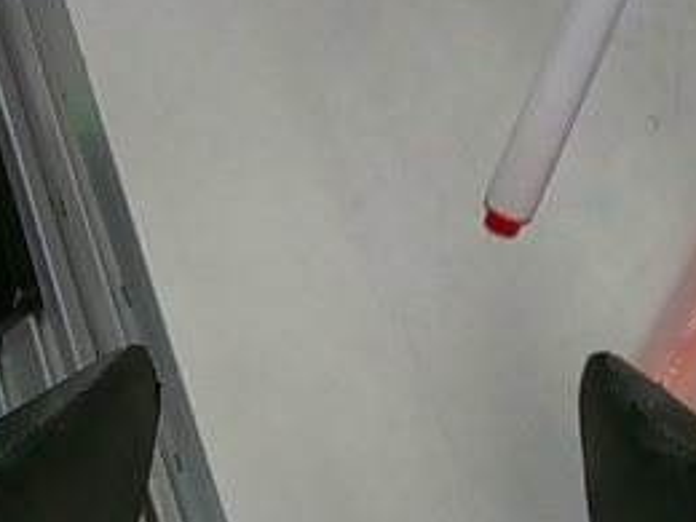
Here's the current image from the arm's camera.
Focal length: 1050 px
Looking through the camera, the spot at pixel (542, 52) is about 12.0 in away.
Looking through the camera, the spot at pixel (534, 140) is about 7.7 in away.
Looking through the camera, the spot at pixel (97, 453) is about 4.9 in away.
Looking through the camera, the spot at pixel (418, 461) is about 12.5 in away.
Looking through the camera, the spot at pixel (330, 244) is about 13.6 in away.
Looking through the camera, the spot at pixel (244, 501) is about 14.0 in away.
